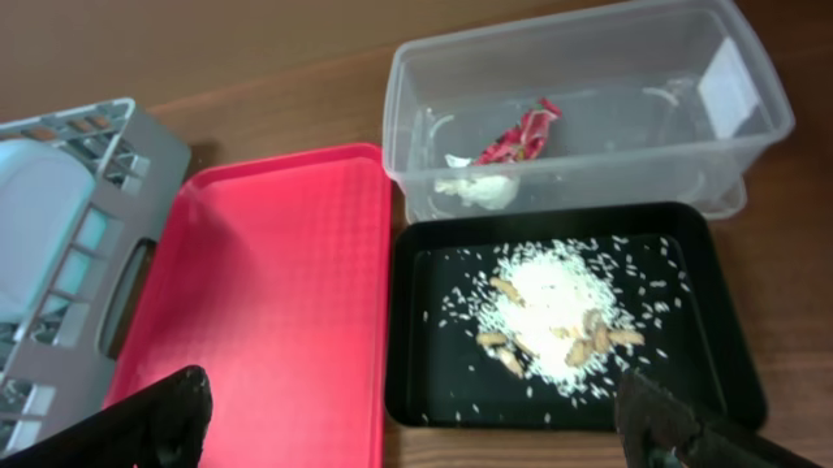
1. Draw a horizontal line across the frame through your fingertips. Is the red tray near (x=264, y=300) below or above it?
In the frame, the red tray near (x=264, y=300) is above the fingertips.
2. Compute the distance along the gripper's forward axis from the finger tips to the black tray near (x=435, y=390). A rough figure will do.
8 inches.
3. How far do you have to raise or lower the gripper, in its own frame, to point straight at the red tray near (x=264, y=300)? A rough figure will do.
The gripper should go 7 inches down.
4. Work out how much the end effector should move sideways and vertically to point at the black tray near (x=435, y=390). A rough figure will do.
Right by 1 inch; down by 8 inches.
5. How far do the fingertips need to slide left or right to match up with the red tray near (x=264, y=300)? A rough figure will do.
Left by 6 inches.
